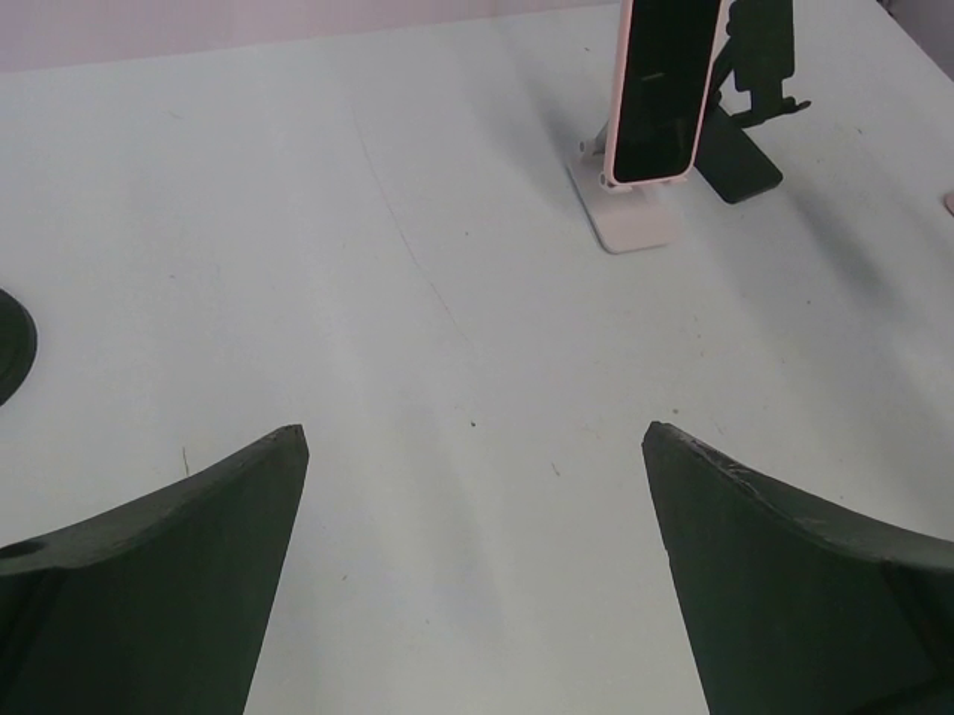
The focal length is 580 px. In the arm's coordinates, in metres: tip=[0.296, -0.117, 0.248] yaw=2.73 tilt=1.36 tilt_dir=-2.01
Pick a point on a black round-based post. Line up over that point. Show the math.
Black round-based post: pixel (18, 331)
Spot straight below the gripper: (433, 565)
Offset right in the image ≈ -0.280 m
Offset up in the image ≈ 0.143 m
Image right, in the arm's axes = (cos(yaw), sin(yaw)) = (cos(2.73), sin(2.73)) = (-0.916, 0.400)
Image up, in the arm's axes = (-sin(yaw), cos(yaw)) = (-0.400, -0.916)
Move = offset right × image right + offset up × image up = -0.280 × (-0.916, 0.400) + 0.143 × (-0.400, -0.916) = (0.199, -0.243) m
Goal = tip + move = (0.296, -0.117) + (0.199, -0.243) = (0.495, -0.360) m
Distance to move = √(0.199² + (-0.243)²) = 0.314 m
Lined up before moving (within 0.02 m)? 0.314 ≥ 0.02, so no
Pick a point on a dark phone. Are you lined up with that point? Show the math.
Dark phone: pixel (671, 30)
Spot straight below the gripper: (433, 565)
Offset right in the image ≈ 0.146 m
Offset up in the image ≈ 0.328 m
Image right, in the arm's axes = (cos(yaw), sin(yaw)) = (cos(2.73), sin(2.73)) = (-0.916, 0.400)
Image up, in the arm's axes = (-sin(yaw), cos(yaw)) = (-0.400, -0.916)
Move = offset right × image right + offset up × image up = 0.146 × (-0.916, 0.400) + 0.328 × (-0.400, -0.916) = (-0.265, -0.242) m
Goal = tip + move = (0.296, -0.117) + (-0.265, -0.242) = (0.031, -0.359) m
Distance to move = √((-0.265)² + (-0.242)²) = 0.359 m
Lined up (within 0.02 m)? 0.359 ≥ 0.02, so no
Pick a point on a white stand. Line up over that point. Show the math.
White stand: pixel (631, 219)
Spot straight below the gripper: (433, 565)
Offset right in the image ≈ 0.161 m
Offset up in the image ≈ 0.282 m
Image right, in the arm's axes = (cos(yaw), sin(yaw)) = (cos(2.73), sin(2.73)) = (-0.916, 0.400)
Image up, in the arm's axes = (-sin(yaw), cos(yaw)) = (-0.400, -0.916)
Move = offset right × image right + offset up × image up = 0.161 × (-0.916, 0.400) + 0.282 × (-0.400, -0.916) = (-0.260, -0.194) m
Goal = tip + move = (0.296, -0.117) + (-0.260, -0.194) = (0.036, -0.311) m
Distance to move = √((-0.260)² + (-0.194)²) = 0.324 m
Lined up before moving (within 0.02 m)? 0.324 ≥ 0.02, so no
